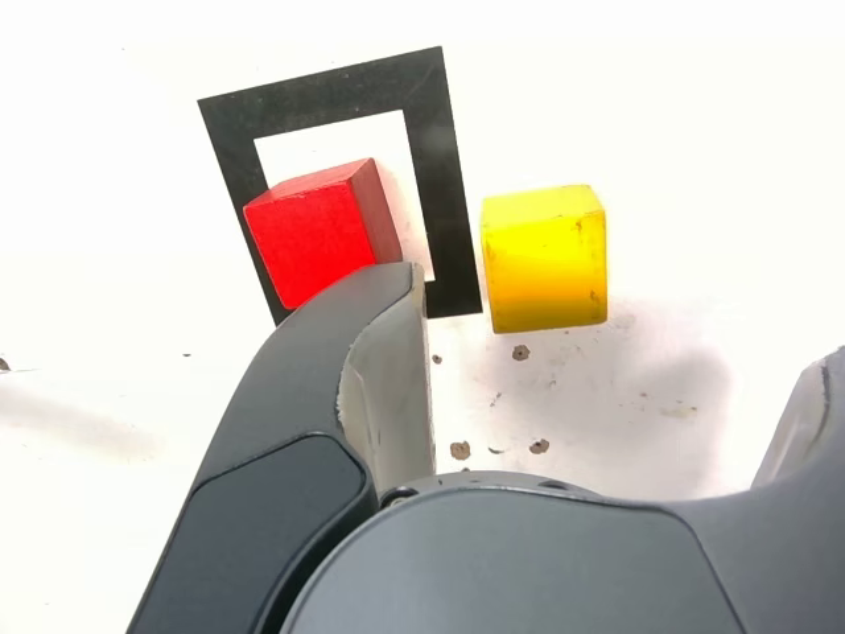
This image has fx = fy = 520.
Query: Which direction, right or left as seen in the image, should the yellow cube seen at [545, 259] be nudged to get it closer to the red cube seen at [317, 238]? Format: JSON
Result: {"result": "left"}
Query: If you nudge a selection box from the red cube seen at [317, 238] to the yellow cube seen at [545, 259] on this image using arrow keys, do you press left or right? Format: JSON
Result: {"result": "right"}
